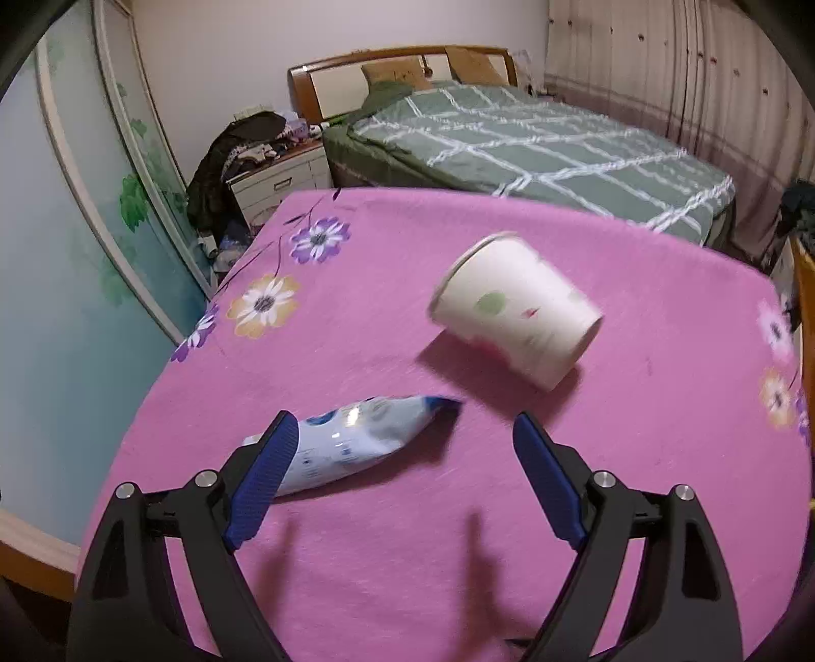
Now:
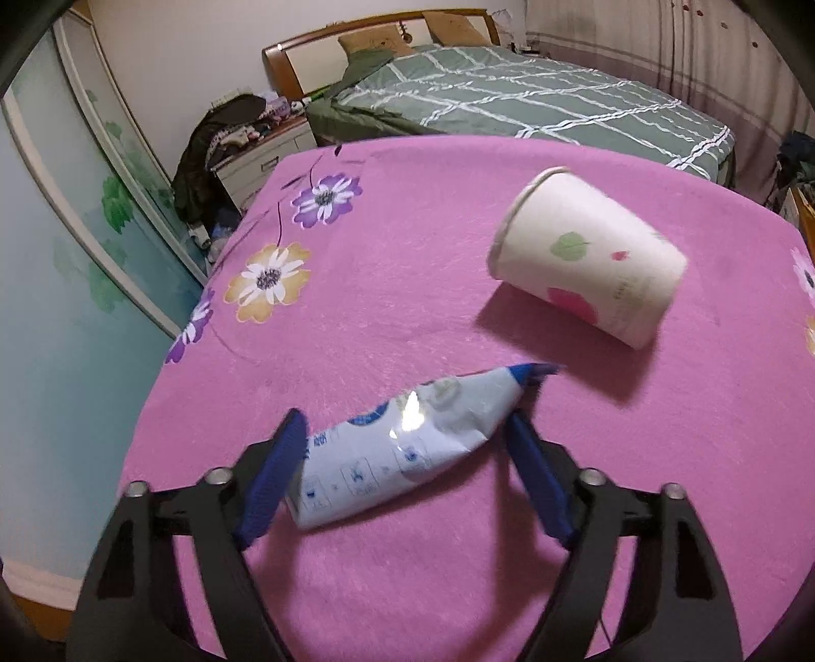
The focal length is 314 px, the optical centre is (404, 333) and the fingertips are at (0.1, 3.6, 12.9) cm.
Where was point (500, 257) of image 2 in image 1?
[437, 308]
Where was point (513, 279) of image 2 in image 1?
[449, 326]
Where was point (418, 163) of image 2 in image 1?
[402, 215]
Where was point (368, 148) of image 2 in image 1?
[362, 197]
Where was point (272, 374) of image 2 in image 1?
[257, 382]
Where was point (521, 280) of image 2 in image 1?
[454, 327]
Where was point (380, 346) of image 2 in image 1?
[342, 369]
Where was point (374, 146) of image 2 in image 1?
[367, 194]
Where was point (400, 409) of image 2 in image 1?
[344, 416]
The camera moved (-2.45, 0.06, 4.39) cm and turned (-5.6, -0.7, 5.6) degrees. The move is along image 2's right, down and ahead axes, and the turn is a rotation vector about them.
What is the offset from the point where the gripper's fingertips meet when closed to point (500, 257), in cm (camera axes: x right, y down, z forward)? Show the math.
In image 1: (437, 308)
Lens distortion: small
Without the rotation = (437, 308) rotated by (5.6, 0.7, -5.6) degrees = (437, 273)
Shift in x = 437 - 500 = -63 px
Pixels from centre = 437 - 404 = 33 px
Depth = (focal length · move right - pixels from centre · move ahead) / shift = (314 · (-2.45) - 33 · 4.39) / (-63) = (-769.3 - 144.87) / (-63) = -914.17 / (-63) = 14.5 cm
Right of the camera ≈ 4.7 cm
Down from the camera ≈ -3.7 cm
Offset = (right, down, depth) - fingertips = (4.7, -3.7, 14.5) - (0.1, 3.6, 12.9) = (4.6, -7.3, 1.6) cm
If I closed now, would that point be between the fingertips? no
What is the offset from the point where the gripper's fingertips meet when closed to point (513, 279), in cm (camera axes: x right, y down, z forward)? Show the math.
In image 1: (449, 326)
Lens distortion: too large to triangulate
Estimated depth ≈ 14.2 cm
Right of the camera ≈ 5.2 cm
Down from the camera ≈ -2.6 cm
Offset = (right, down, depth) - fingertips = (5.2, -2.6, 14.2) - (0.1, 3.6, 12.9) = (5.1, -6.2, 1.3) cm
If I closed now, would that point be between the fingertips? no
